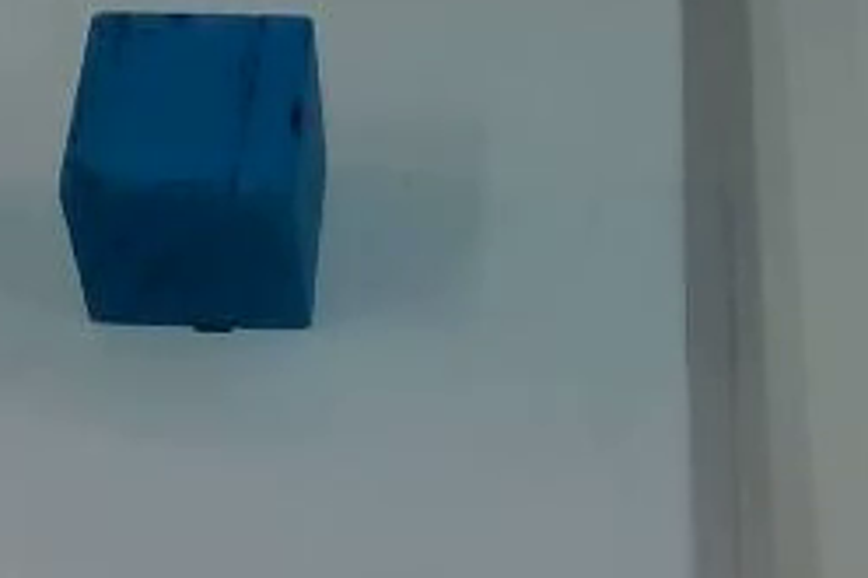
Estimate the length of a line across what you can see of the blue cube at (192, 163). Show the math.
Real size ≈ 6.8 cm
Opposite edges: (189, 327), (195, 15)
Size in the image = √((195 - 189)² + (327 - 15)²) = 312 px
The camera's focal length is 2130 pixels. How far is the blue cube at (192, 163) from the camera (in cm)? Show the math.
Depth = focal length · real size / size in the image = 2130 · 6.8 / 312 = 46.4 cm
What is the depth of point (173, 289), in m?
0.46
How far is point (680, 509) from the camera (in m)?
0.44
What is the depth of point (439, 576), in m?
0.43
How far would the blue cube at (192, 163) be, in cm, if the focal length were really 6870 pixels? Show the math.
Depth = focal length · real size / size in the image = 6870 · 6.8 / 312 = 149.7 cm
